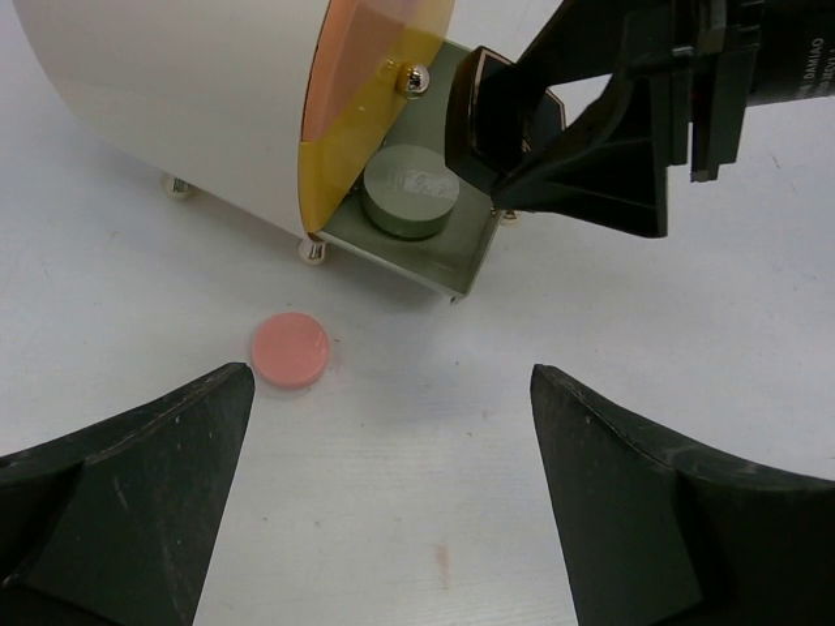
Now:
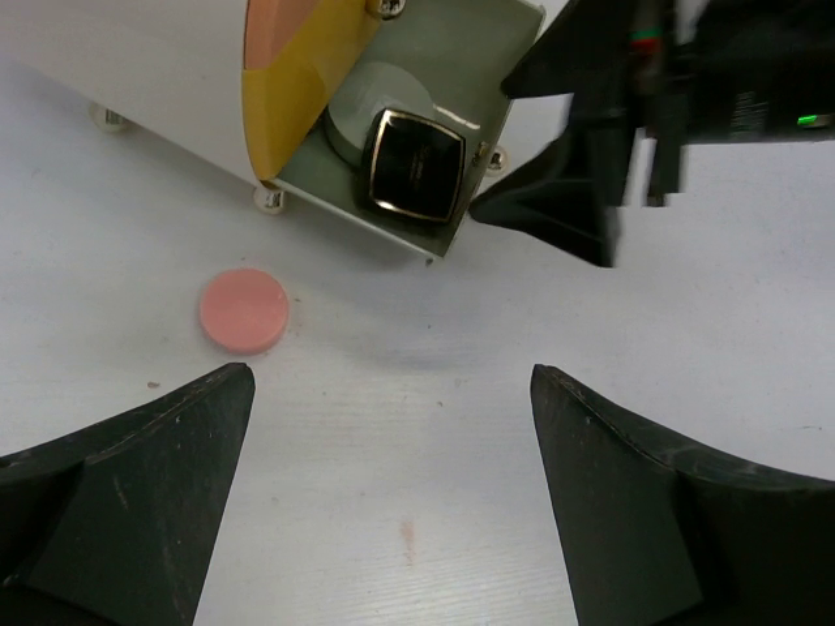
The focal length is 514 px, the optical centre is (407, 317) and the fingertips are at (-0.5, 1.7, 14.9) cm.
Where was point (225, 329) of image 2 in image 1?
[273, 366]
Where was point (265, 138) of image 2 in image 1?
[314, 198]
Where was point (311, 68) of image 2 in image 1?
[350, 143]
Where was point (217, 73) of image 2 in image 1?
[277, 145]
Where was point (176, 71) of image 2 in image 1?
[243, 145]
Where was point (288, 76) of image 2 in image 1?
[335, 148]
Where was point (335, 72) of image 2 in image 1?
[367, 148]
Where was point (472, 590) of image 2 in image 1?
[506, 614]
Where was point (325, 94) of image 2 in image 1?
[359, 166]
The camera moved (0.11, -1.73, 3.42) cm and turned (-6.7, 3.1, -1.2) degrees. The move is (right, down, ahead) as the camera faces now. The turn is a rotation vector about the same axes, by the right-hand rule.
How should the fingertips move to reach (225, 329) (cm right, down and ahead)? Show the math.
In image 1: (273, 366)
Lens distortion: small
Corrected for the turn = (273, 366) rotated by (6.7, -3.1, 1.2) degrees = (243, 303)
Parallax in y = 303 - 329 = -26 px
Pixels from centre = 303 - 317 = -14 px
Depth = (focal length * move down - pixels from centre * move ahead) / parallax = (514 * (-1.73) - (-14) * 3.42) / (-26) = (-889.22 - (-47.88)) / (-26) = -841.34 / (-26) = 32.4 cm
Right of the camera = (x - centre x) * depth / focal length = (225 - 407) * 32.4 / 514 = -11.5 cm
Down from the camera = (y - centre y) * depth / focal length = (329 - 317) * 32.4 / 514 = 0.8 cm
Offset = (right, down, depth) - fingertips = (-11.5, 0.8, 32.4) - (-0.5, 1.7, 14.9) = (-11.0, -0.9, 17.5) cm
Would closing now pinch that exact spot? no
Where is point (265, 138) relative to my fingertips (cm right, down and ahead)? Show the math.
In image 1: (314, 198)
Lens distortion: small
Corrected for the turn = (314, 198) rotated by (6.7, -3.1, 1.2) degrees = (284, 128)
Parallax in x = 284 - 265 = 19 px
Pixels from centre = 284 - 407 = -123 px
Depth = (focal length * move right - pixels from centre * move ahead) / parallax = (514 * 0.11 - (-123) * 3.42) / 19 = (56.54 - (-420.66)) / 19 = 477.2 / 19 = 25.1 cm
Right of the camera = (x - centre x) * depth / focal length = (265 - 407) * 25.1 / 514 = -6.9 cm
Down from the camera = (y - centre y) * depth / focal length = (138 - 317) * 25.1 / 514 = -8.7 cm
Offset = (right, down, depth) - fingertips = (-6.9, -8.7, 25.1) - (-0.5, 1.7, 14.9) = (-6.4, -10.4, 10.2) cm
Would closing now pinch that exact spot? no
